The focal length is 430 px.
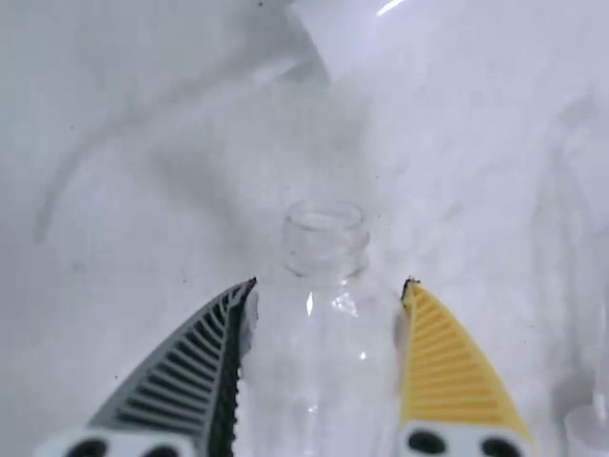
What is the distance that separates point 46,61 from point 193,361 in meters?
0.10

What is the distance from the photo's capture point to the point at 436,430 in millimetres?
74

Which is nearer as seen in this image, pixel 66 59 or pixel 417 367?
pixel 417 367

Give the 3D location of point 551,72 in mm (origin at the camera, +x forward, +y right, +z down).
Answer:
(140, 80, -51)

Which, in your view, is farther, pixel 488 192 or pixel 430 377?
pixel 488 192

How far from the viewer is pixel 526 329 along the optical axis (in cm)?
16.3

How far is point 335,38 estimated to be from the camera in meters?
0.13

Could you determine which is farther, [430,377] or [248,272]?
[248,272]

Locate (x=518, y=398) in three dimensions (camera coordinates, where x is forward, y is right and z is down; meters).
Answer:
(0.171, 0.084, 0.067)

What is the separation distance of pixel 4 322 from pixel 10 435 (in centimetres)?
4.7

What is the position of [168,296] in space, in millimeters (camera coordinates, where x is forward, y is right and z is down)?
(151, -48, 24)

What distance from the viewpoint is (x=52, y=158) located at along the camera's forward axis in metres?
0.14

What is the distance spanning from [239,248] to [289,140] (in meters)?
0.04

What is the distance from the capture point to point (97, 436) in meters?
0.07

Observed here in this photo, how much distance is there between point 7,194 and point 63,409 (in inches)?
3.18

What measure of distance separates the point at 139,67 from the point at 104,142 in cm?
2.6

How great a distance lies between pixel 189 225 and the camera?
5.71 inches

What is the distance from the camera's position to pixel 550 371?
0.17 meters

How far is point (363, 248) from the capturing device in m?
0.15

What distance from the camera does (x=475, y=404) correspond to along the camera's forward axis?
0.274 feet

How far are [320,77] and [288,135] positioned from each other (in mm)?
21
